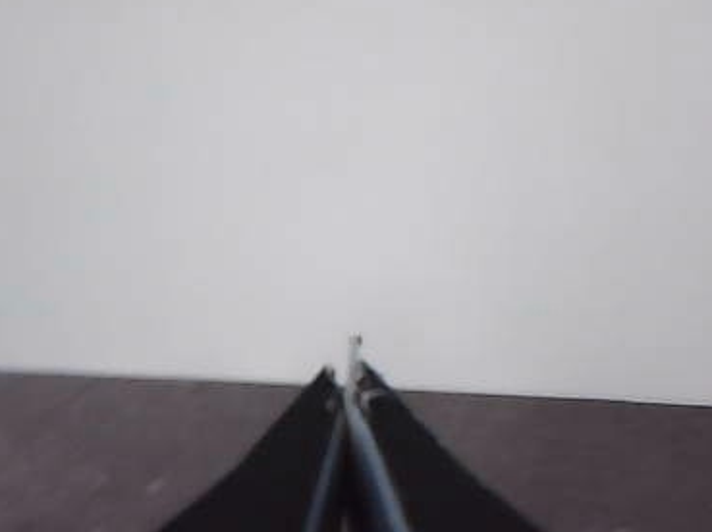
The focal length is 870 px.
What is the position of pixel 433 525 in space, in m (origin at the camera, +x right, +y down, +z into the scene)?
(0.007, 0.025, 0.086)

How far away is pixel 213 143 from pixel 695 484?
1.852 feet

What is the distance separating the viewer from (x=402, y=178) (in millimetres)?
863

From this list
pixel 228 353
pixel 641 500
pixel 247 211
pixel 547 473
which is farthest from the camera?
pixel 228 353

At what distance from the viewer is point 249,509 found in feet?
0.289

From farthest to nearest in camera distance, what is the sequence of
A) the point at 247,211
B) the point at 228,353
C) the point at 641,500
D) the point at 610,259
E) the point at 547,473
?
the point at 228,353 → the point at 247,211 → the point at 610,259 → the point at 547,473 → the point at 641,500

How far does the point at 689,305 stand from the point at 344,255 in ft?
1.118

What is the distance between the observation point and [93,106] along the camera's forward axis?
95.5 cm

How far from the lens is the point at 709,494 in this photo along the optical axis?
2.340ft

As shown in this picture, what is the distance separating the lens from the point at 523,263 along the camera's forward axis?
0.852 meters

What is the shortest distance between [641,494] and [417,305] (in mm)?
289

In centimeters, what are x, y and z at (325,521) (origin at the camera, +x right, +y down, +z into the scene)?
(-0.4, 3.0, 10.3)

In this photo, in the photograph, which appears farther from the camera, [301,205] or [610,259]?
[301,205]

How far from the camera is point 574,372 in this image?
34.54 inches

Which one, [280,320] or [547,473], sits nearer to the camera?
[547,473]

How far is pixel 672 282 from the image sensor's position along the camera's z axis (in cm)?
80.7

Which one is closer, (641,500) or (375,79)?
(641,500)

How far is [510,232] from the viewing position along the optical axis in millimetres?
846

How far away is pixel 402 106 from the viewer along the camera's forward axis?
837 millimetres

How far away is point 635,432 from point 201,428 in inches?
17.12

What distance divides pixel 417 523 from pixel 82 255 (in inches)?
39.59

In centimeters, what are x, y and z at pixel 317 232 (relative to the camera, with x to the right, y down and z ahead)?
(-4.1, -3.6, 91.9)

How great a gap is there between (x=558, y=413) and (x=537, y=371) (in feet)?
0.173
